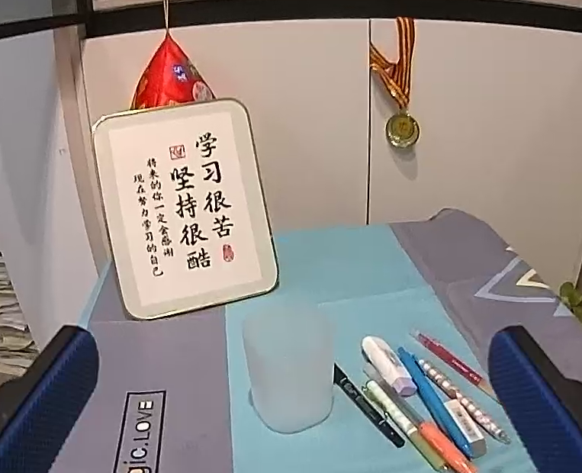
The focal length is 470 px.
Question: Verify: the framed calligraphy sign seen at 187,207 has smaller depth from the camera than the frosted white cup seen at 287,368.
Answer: no

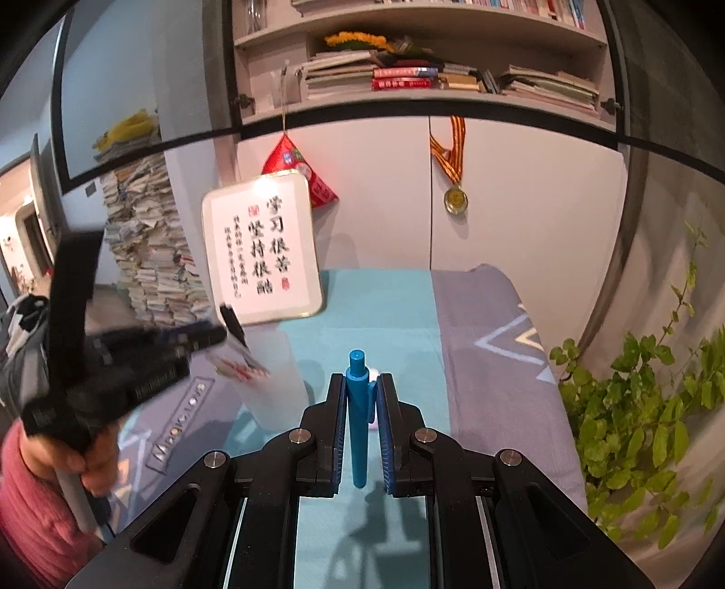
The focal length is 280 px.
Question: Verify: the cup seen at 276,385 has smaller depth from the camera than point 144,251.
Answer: yes

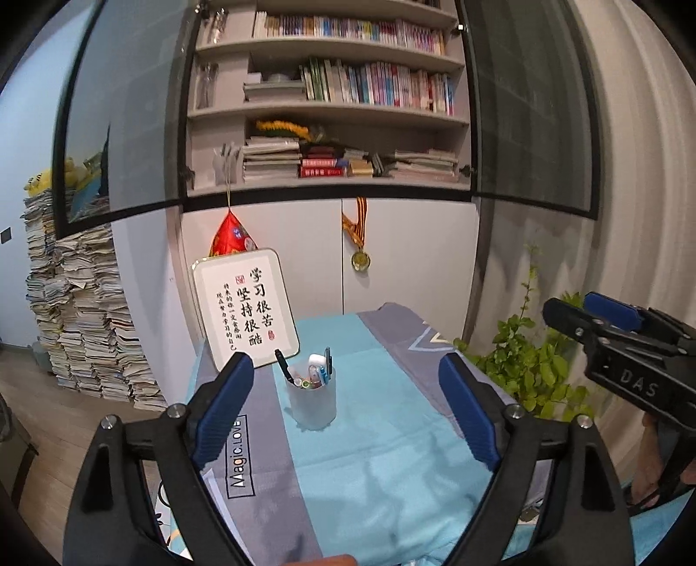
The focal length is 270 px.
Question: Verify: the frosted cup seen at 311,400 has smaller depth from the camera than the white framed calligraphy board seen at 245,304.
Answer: yes

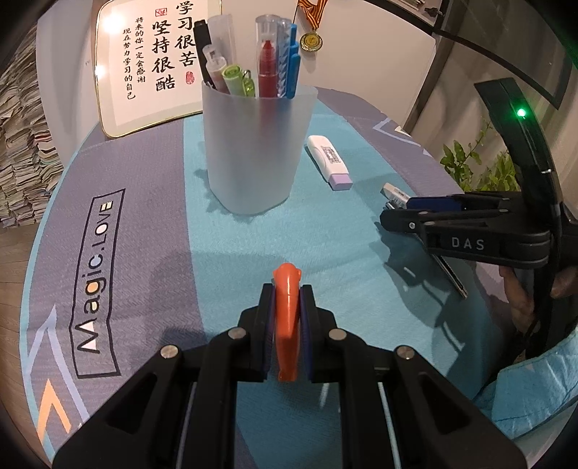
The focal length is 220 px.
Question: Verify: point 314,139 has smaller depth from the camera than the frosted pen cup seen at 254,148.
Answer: no

